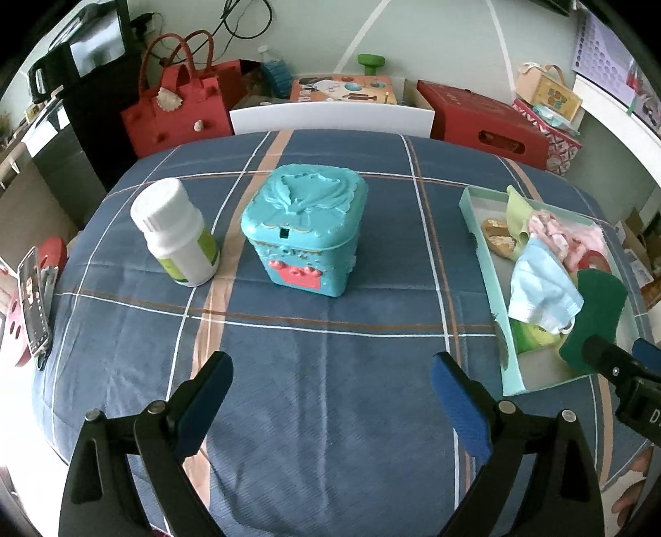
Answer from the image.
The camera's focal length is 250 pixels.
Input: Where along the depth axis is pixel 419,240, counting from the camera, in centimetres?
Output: 24.4 cm
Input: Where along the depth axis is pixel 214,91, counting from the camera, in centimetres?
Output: 34.9 cm
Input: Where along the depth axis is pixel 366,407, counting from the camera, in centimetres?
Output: 16.7 cm
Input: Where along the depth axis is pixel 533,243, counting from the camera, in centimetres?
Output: 16.8 cm
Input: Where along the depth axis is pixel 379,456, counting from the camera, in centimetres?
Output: 14.7 cm
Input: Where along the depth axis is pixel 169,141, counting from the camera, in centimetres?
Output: 43.5 cm
